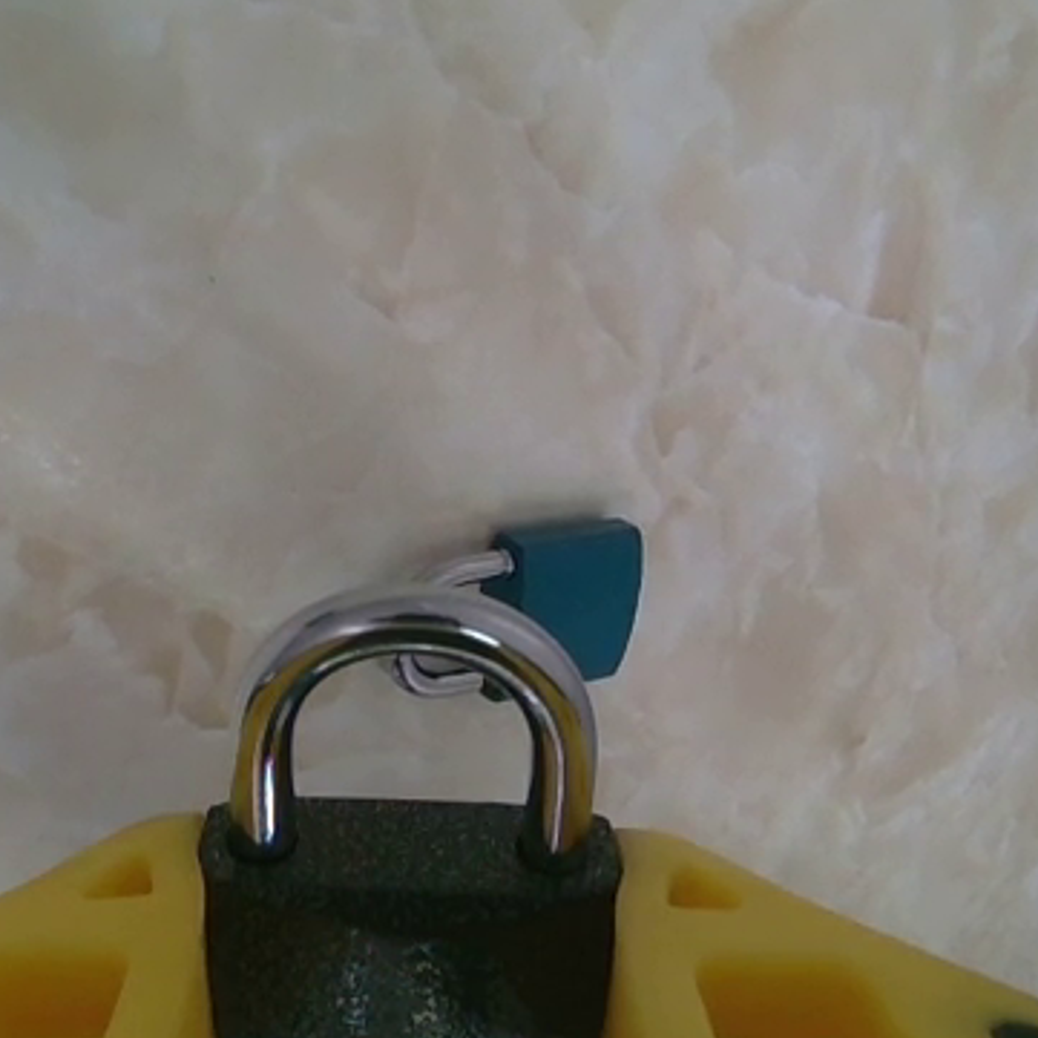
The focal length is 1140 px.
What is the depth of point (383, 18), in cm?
19.3
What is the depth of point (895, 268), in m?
0.292
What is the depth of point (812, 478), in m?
0.300
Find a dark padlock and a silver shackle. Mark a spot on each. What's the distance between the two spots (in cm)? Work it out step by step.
Dark padlock: at (409, 953), depth ≈ 8.2 cm
Silver shackle: at (461, 628), depth ≈ 8.2 cm
Gap in the image plane ≈ 2.4 cm
Depth gap = 8.2 - 8.2 = 0.0 cm
Distance = sqrt(gap in the image plane^2 + depth gap^2) = sqrt(2.4^2 + 0.0^2) = 2.4 cm
